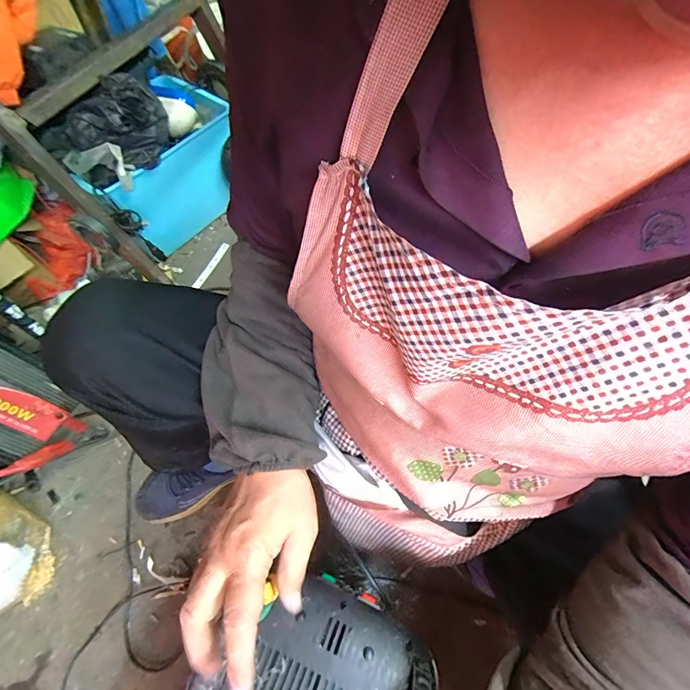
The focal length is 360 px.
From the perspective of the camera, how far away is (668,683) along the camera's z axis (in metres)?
0.213

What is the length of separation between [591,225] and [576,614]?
11.19 inches

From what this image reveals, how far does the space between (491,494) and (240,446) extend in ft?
0.710

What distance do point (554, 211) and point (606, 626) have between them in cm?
27.7

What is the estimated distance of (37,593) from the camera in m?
0.647

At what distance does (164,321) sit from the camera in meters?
0.355

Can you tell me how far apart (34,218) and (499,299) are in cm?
108.9

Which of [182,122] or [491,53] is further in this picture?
[182,122]

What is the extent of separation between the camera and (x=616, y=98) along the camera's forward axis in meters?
0.140

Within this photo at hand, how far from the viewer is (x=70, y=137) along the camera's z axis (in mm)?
708

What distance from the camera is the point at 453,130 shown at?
15.7 centimetres

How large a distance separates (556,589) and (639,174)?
730 mm

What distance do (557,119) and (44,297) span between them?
115.8cm

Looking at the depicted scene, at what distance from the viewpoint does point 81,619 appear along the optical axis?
2.079ft

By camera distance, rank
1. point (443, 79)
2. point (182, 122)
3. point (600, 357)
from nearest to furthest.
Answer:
point (443, 79) → point (600, 357) → point (182, 122)

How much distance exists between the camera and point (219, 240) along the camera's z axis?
106.6cm

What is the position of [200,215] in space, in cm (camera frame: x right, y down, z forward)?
(-39.2, -35.1, 98.1)

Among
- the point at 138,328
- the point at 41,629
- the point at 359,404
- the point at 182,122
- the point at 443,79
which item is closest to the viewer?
the point at 443,79

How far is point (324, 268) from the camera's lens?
0.745ft

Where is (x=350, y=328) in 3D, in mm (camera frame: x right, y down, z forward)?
(4, -11, 245)

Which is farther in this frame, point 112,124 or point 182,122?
point 182,122

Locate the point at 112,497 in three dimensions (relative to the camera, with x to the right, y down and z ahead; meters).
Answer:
(-0.466, 0.305, 0.723)

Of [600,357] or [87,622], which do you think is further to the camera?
[87,622]
